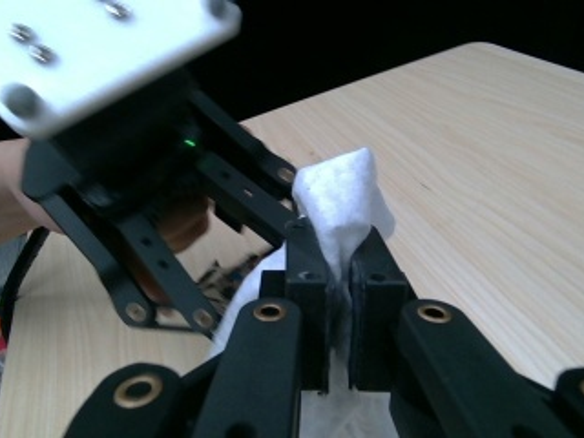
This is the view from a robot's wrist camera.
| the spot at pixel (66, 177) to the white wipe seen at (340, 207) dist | 4.0 in |
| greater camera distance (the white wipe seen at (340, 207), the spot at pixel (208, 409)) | The white wipe seen at (340, 207) |
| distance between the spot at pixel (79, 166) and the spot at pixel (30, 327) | 8.9 in |
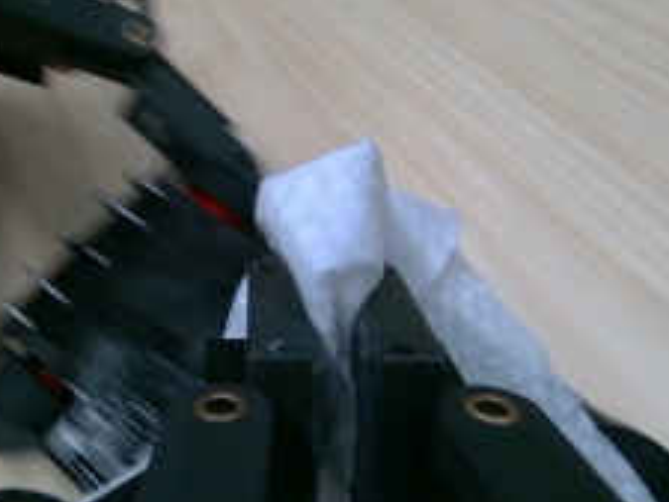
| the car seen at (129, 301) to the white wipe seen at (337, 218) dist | 2.2 in |
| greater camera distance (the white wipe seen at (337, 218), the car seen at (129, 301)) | The car |
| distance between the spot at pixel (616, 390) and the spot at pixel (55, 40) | 5.7 in |
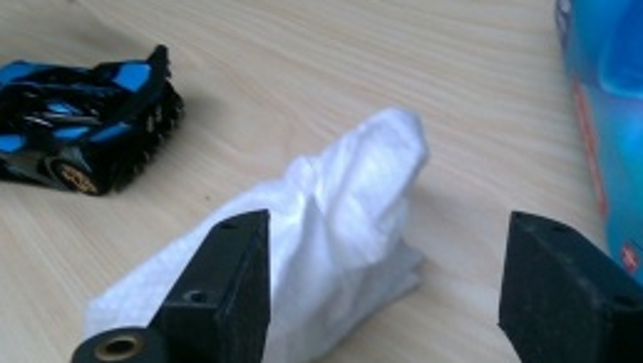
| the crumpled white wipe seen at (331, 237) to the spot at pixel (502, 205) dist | 2.6 in |
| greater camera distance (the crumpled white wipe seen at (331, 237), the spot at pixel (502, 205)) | The spot at pixel (502, 205) |
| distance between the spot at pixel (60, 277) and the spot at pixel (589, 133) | 7.7 in |
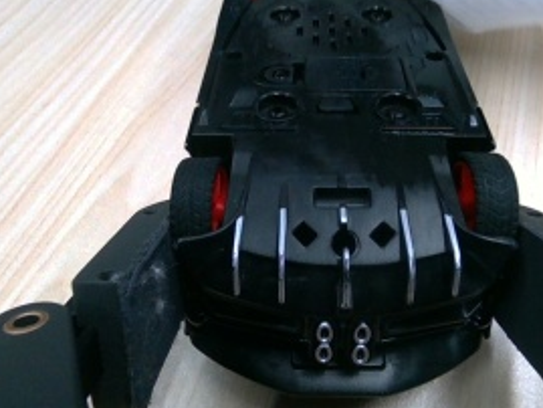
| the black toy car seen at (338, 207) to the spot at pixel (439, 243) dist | 0.7 in |
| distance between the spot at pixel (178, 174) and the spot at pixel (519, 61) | 5.1 in |
